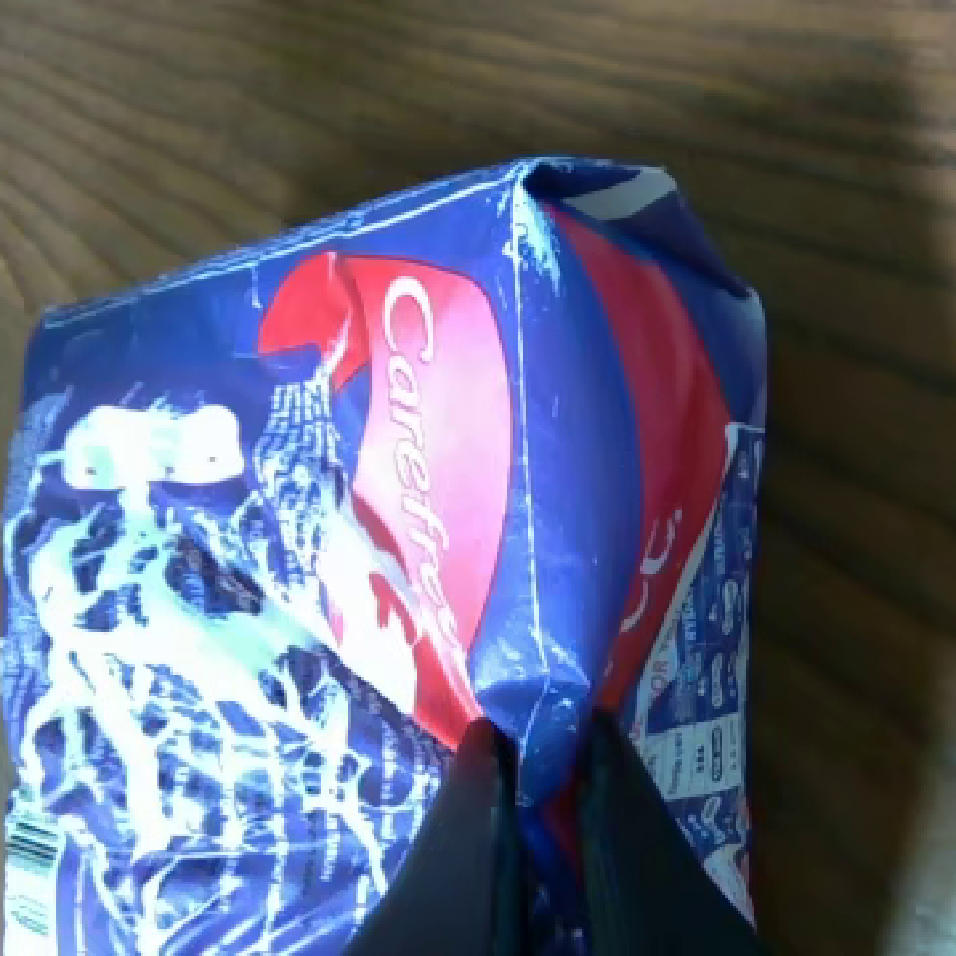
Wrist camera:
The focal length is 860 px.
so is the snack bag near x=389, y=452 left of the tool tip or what Yep
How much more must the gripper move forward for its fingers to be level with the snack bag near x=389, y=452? 12 mm
